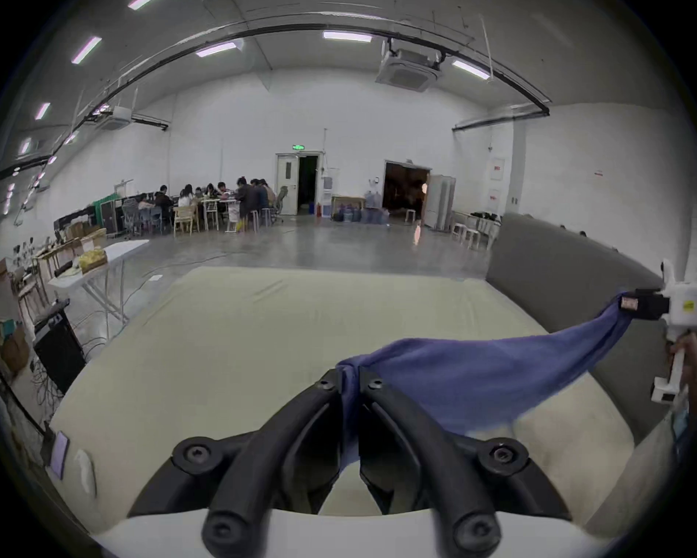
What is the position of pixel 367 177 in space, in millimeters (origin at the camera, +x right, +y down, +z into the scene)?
(628, -3297, 6262)

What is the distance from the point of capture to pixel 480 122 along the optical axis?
4208 millimetres

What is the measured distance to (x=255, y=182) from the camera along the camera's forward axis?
14.378 feet

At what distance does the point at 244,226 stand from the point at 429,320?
4547mm

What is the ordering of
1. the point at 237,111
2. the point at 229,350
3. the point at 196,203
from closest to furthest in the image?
the point at 229,350 < the point at 196,203 < the point at 237,111

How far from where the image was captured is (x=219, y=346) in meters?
0.575

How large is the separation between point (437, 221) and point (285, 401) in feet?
22.132

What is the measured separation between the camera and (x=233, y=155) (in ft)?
17.714

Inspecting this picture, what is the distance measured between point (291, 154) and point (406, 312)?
669.5 cm

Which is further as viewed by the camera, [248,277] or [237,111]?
[237,111]

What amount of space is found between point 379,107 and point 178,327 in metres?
7.567

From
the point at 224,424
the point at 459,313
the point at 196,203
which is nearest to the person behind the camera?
the point at 224,424

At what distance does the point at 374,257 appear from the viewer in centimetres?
325.7

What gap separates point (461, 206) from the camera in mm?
6879

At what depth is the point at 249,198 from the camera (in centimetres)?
391.4

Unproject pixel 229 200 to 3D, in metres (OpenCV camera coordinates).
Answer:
(-2.535, -1.658, 3.777)

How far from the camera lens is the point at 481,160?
6.107m

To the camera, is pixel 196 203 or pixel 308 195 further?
pixel 308 195

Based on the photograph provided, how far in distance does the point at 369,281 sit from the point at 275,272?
0.526 metres

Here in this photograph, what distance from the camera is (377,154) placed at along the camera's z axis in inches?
234.69

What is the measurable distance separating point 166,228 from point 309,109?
5561 mm

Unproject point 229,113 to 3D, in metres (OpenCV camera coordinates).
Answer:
(-3.938, -5.468, 4.706)

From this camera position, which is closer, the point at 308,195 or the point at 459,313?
the point at 459,313
